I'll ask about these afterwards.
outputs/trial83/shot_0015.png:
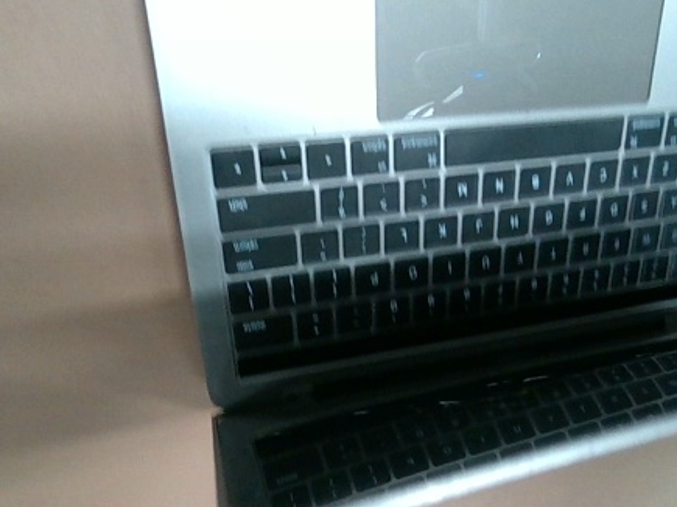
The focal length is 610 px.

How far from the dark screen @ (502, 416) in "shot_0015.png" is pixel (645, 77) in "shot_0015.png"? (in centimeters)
17.0 cm
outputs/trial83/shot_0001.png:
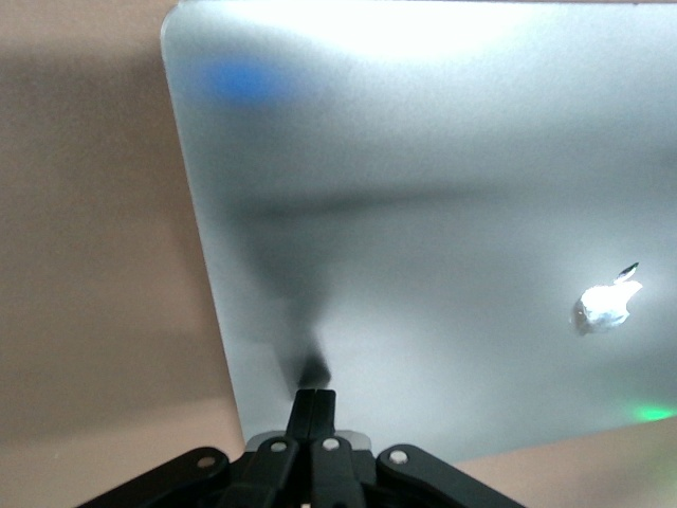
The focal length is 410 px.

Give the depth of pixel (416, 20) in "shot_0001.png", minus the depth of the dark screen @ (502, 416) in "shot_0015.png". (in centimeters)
-15.1 cm
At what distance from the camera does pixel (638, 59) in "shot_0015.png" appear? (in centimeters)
27.9 cm
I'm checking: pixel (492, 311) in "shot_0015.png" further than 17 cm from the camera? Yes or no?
yes
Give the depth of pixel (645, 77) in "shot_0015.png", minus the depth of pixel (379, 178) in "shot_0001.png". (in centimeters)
14.5 cm
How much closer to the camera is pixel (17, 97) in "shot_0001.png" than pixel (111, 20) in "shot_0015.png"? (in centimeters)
10.6 cm
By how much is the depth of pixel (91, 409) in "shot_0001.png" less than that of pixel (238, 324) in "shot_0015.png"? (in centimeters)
9.6 cm
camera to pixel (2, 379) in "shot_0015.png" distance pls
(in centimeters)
25.0 cm
